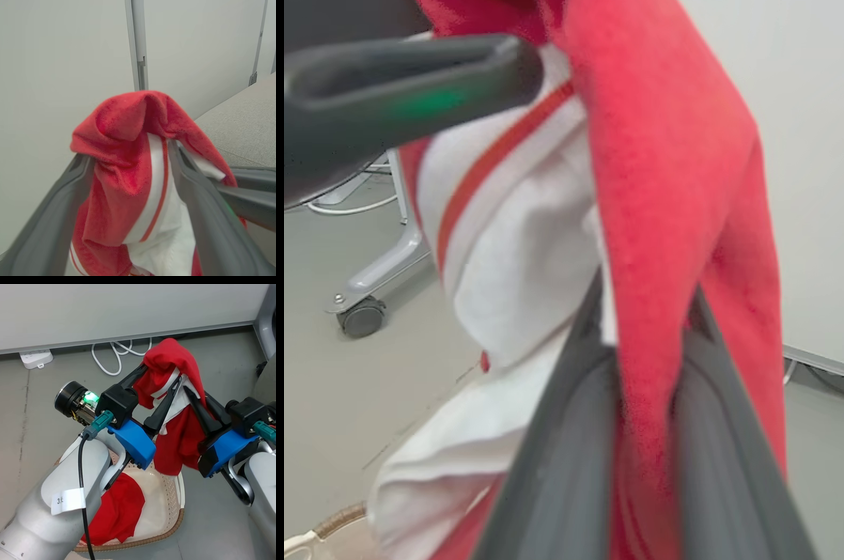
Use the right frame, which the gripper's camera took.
<question>Checking: how far is the surface at [800, 303] from my camera right now?
A: 383 mm B: 596 mm C: 926 mm D: 1440 mm</question>
<answer>B</answer>
<question>Quick check: how far is the surface at [800, 303] from the surface at [813, 102]?
A: 123 mm B: 87 mm C: 245 mm D: 174 mm</question>
<answer>C</answer>
<question>I need to know which of the surface at [813, 102] and the surface at [334, 279] is farther from the camera.
A: the surface at [334, 279] B: the surface at [813, 102]</question>
<answer>A</answer>
<question>Out of the surface at [453, 59] and the surface at [357, 210], which is closer in?
A: the surface at [357, 210] B: the surface at [453, 59]</question>
<answer>B</answer>
<question>Where along the depth axis is the surface at [318, 235], counting from the camera?
A: 4525 mm B: 1085 mm C: 1747 mm D: 2812 mm</question>
<answer>B</answer>
